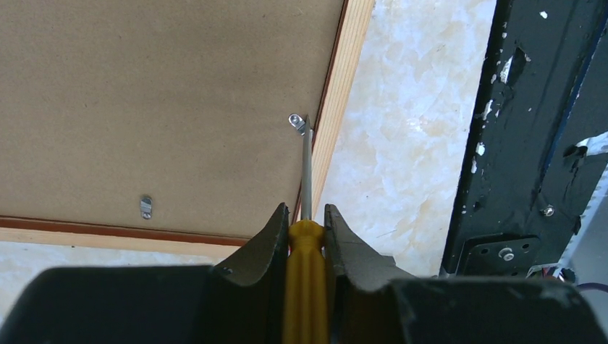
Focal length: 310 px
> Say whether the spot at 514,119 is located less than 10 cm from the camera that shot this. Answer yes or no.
no
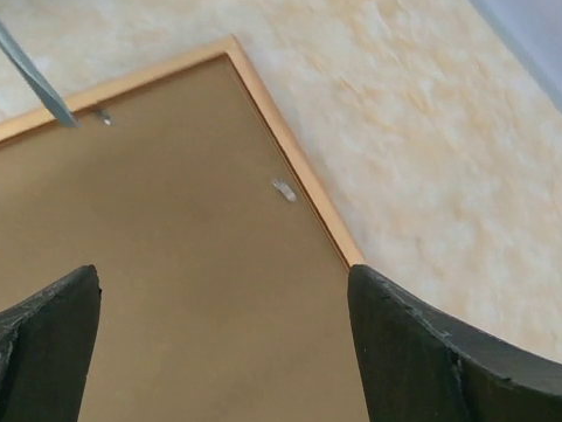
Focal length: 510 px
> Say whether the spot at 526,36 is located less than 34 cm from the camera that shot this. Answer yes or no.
no
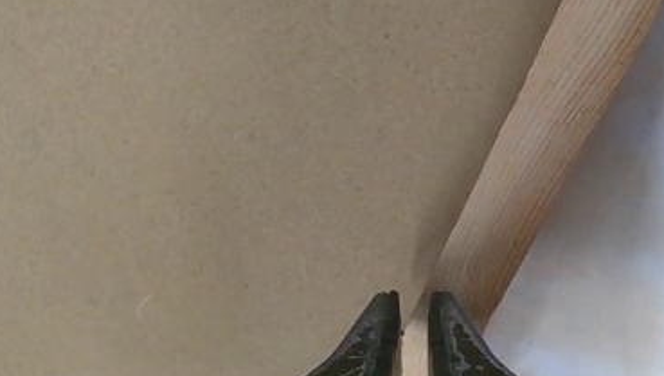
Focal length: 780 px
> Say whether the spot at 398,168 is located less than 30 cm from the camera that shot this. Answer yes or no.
yes
